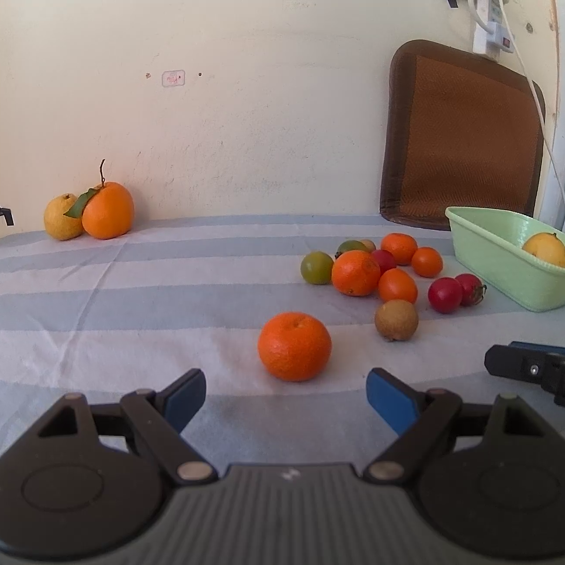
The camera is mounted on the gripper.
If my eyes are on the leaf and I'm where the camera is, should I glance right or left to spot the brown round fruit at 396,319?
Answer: right
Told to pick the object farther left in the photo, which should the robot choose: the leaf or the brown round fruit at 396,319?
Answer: the leaf
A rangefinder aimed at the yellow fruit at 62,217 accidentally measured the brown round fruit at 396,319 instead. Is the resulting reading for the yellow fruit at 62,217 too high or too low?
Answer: too low
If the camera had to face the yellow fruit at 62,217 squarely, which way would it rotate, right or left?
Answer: left
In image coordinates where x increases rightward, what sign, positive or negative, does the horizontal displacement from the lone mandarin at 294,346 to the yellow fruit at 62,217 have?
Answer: negative
